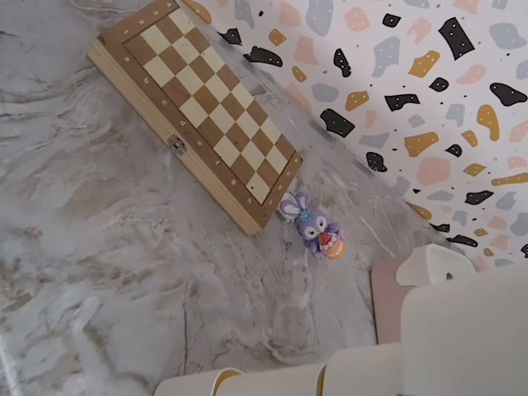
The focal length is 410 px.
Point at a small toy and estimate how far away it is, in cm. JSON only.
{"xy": [321, 234], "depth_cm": 49.0}
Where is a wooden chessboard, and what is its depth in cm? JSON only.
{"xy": [153, 55], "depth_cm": 41.5}
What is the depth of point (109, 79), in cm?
40.5
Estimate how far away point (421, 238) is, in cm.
68.5
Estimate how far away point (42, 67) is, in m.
0.37
